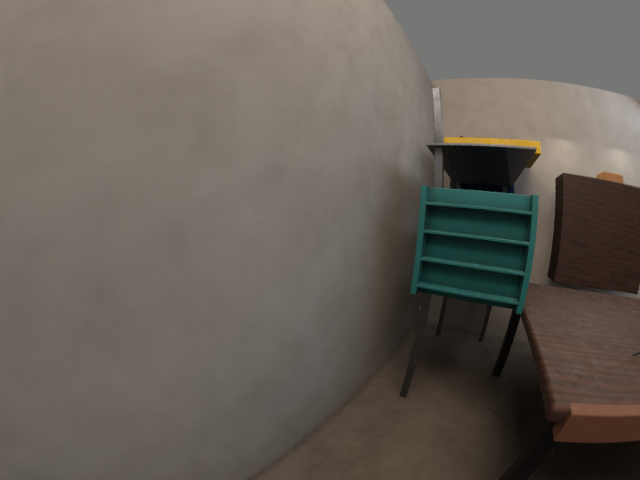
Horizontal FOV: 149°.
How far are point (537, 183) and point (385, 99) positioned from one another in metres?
1.743

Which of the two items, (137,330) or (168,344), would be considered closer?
(137,330)

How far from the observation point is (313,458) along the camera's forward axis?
82.1 cm

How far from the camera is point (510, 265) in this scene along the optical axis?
0.866m

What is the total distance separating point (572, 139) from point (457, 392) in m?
2.482

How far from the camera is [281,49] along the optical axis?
1.931 feet

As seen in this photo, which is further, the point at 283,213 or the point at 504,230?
the point at 504,230

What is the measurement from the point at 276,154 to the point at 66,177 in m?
0.527

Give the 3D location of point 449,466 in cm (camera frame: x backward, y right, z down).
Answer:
(-68.7, 61.0, 106.7)

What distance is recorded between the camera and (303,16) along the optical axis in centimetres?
62.3

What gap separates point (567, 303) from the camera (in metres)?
0.834

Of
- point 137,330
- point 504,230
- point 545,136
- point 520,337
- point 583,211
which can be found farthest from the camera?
point 520,337

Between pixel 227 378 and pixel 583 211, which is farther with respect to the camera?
pixel 583 211

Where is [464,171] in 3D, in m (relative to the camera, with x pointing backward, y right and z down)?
(-1.522, 1.046, -0.496)

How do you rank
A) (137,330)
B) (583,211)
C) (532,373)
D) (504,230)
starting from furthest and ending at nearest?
(532,373) > (583,211) > (504,230) > (137,330)

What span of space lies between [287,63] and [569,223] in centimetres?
212.4

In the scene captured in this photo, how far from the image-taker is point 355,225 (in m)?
1.049

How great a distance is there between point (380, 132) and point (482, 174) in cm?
95.0

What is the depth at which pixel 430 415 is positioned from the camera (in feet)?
3.537

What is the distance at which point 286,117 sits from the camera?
658 millimetres

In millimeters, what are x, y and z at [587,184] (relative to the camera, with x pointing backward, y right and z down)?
(-1042, 2061, -428)

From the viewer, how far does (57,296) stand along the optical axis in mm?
252

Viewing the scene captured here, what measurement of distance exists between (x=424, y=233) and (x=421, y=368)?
1.157 metres
